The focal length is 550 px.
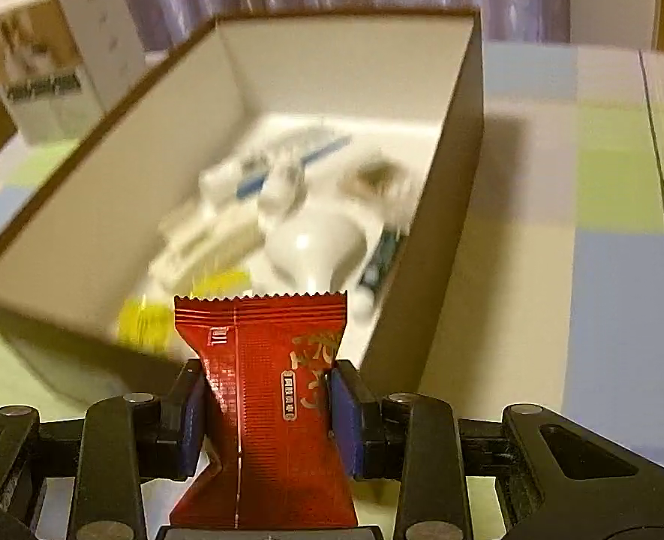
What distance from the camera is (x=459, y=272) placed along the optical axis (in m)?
0.375

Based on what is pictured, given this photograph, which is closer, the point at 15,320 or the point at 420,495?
the point at 420,495

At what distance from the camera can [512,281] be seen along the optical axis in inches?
14.25

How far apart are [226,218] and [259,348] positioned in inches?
12.01

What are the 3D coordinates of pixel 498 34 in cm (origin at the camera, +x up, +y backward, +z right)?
(64.8, -142.9, 48.2)

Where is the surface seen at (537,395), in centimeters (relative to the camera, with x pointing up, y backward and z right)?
(-7.3, -30.6, 12.0)

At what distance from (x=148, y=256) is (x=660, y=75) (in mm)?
532

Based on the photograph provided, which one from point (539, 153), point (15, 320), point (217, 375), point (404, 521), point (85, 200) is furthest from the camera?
point (539, 153)

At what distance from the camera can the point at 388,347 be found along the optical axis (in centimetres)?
23.1

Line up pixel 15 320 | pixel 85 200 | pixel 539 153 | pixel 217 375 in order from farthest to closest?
pixel 539 153 → pixel 85 200 → pixel 15 320 → pixel 217 375

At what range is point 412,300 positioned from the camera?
0.861 ft

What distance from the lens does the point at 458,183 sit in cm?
35.2

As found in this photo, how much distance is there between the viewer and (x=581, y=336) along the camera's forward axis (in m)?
0.324

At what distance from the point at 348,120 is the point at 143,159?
198mm

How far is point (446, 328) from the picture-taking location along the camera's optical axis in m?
0.348

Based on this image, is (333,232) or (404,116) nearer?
(333,232)

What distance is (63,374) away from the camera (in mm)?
299

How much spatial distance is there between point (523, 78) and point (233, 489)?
1.695 ft

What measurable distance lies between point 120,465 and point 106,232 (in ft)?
1.128

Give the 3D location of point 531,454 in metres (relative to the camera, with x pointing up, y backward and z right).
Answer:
(-0.028, -0.077, 0.030)

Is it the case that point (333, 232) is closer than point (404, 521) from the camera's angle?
No

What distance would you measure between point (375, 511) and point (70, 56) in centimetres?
50.6

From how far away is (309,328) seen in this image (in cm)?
12.7
